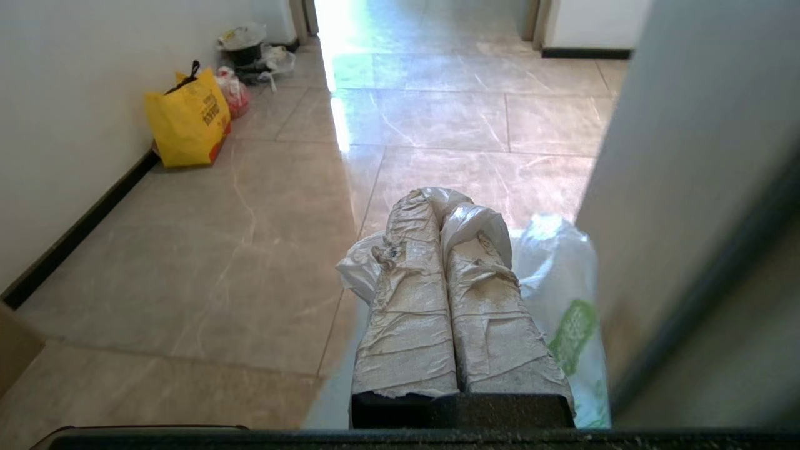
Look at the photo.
Test: the bag at column 187, row 111 width greater than 0.61 meters? (Y/N) -> N
What's the camera's distance to the bag at column 187, row 111? -> 1.23 meters
